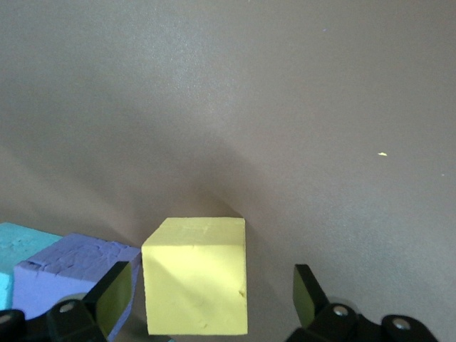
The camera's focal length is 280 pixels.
the purple block along-axis distance ahead of gripper: 0.9 cm
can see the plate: no
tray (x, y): no tray in view
lateral and vertical TCP move to the loose yellow block at <196, 281>: left 1.0 cm, then down 0.2 cm
